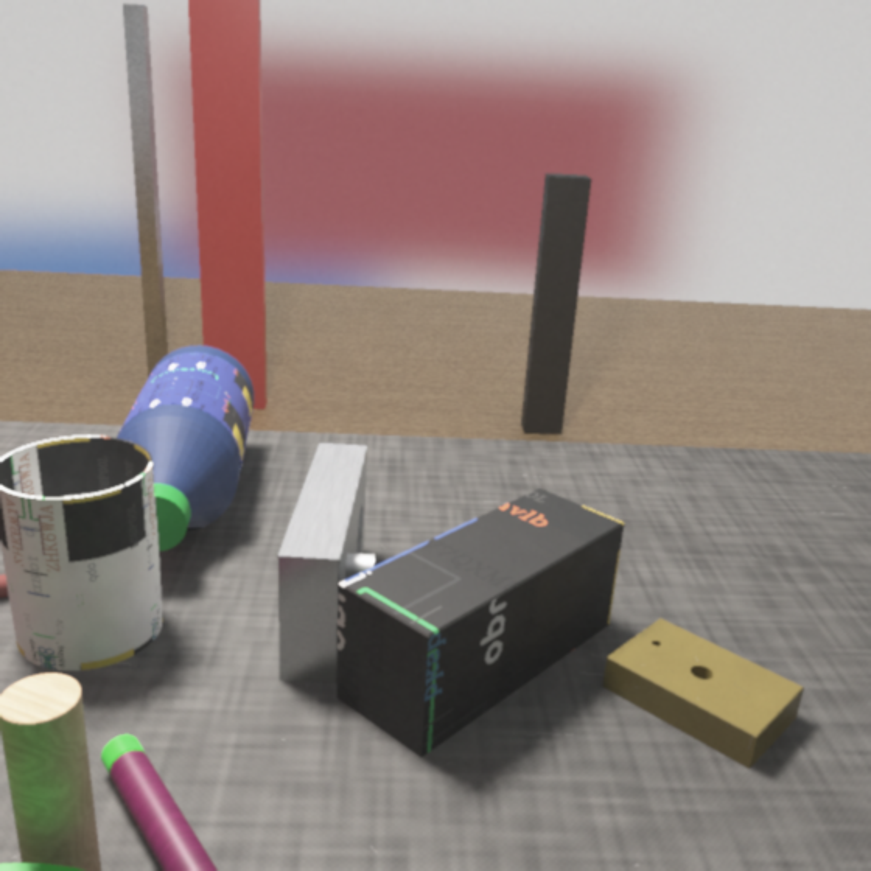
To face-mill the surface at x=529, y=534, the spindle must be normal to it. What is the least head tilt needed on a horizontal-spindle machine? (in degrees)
90 deg
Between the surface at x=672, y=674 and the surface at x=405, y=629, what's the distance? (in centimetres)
12.2 centimeters
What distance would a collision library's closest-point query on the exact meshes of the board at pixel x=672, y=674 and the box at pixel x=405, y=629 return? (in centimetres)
2.4 centimeters
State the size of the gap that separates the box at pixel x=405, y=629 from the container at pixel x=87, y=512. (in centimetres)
9.1 centimeters
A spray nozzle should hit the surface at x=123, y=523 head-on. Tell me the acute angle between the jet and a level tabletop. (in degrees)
0 deg
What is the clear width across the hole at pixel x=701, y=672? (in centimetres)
0.9 centimeters
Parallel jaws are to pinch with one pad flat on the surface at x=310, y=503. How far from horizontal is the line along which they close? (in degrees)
90 deg
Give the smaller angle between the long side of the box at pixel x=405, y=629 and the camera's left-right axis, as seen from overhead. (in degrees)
47 deg
